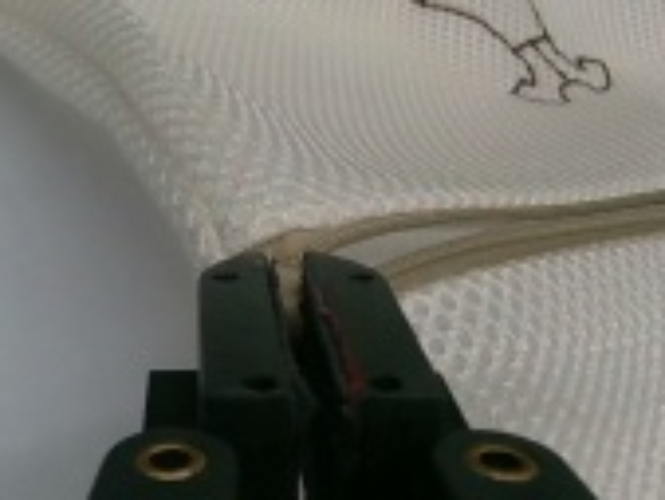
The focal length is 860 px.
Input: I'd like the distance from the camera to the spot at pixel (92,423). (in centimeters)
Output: 18.5 cm.
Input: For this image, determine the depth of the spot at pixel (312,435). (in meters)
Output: 0.090 m.
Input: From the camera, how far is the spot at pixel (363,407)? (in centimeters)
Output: 8.0 cm.
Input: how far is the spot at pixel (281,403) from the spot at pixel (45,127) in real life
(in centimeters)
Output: 18.2 cm.
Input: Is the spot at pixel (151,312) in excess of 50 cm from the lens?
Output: No.
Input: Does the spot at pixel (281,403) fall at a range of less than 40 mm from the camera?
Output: No.
